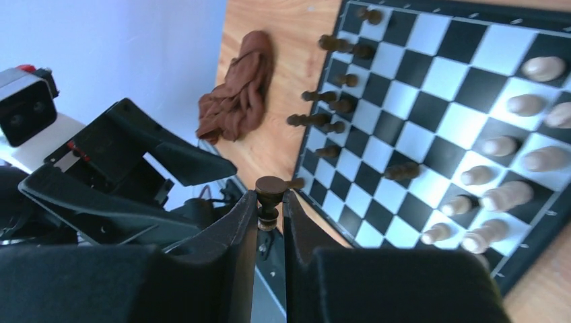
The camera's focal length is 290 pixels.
I'm trying to tell which is farther from the camera, the spot at pixel <81, 190> or the spot at pixel <331, 226>.
A: the spot at pixel <331, 226>
B: the spot at pixel <81, 190>
A: the spot at pixel <331, 226>
So how far away from us is the spot at pixel <66, 79> in this picture?
A: 287 mm
B: 576 mm
C: 1153 mm
B: 576 mm
For this image, determine the depth of the spot at pixel <146, 255>.
A: 34 mm
B: 16 mm
C: 71 mm
A: 34 mm
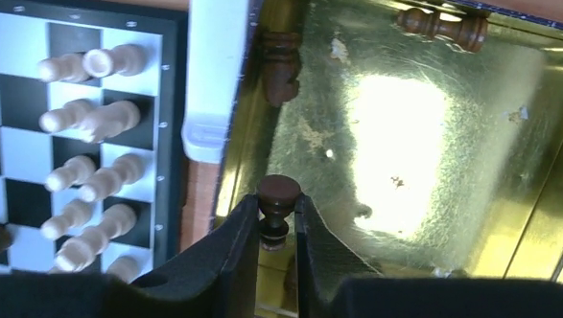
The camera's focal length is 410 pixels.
So how far away from us is the spot at pixel <363, 143> in this picture?
A: 819 mm
B: 1541 mm
C: 435 mm
D: 231 mm
D: 231 mm
For this image, determine the depth of the spot at pixel <208, 84>.
A: 216 mm
B: 101 mm
A: 216 mm
